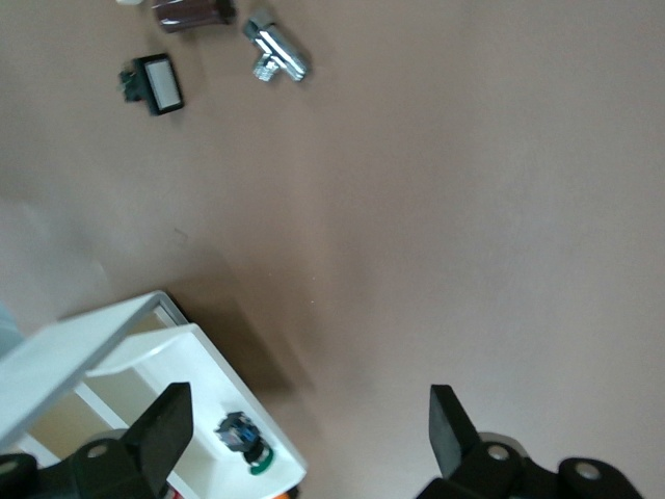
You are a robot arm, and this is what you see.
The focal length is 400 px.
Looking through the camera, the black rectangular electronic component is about 14 inches away.
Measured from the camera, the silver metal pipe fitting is 13 inches away.
